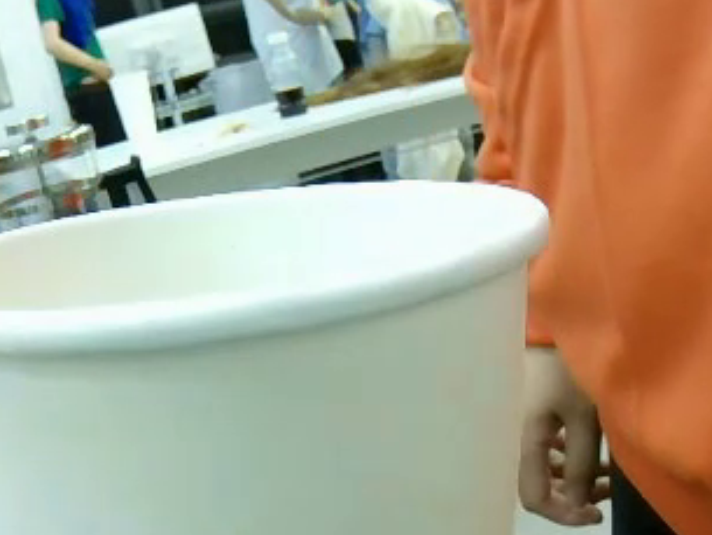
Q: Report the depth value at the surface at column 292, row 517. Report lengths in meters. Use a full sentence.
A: The range from the camera to the surface at column 292, row 517 is 0.075 meters.
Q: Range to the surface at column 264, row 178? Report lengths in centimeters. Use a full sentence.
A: Relative to the camera, the surface at column 264, row 178 sits at a depth of 168.8 centimeters.
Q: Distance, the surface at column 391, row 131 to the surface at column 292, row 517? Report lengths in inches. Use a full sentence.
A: In the real scene, the surface at column 391, row 131 and the surface at column 292, row 517 are separated by 68.8 inches, point to point.
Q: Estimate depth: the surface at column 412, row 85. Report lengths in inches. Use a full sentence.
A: Seen from the camera, the surface at column 412, row 85 lies at a depth of 81.3 inches.
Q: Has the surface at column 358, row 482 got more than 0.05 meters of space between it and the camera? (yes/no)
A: Yes
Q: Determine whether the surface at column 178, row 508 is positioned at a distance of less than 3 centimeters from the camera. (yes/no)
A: No
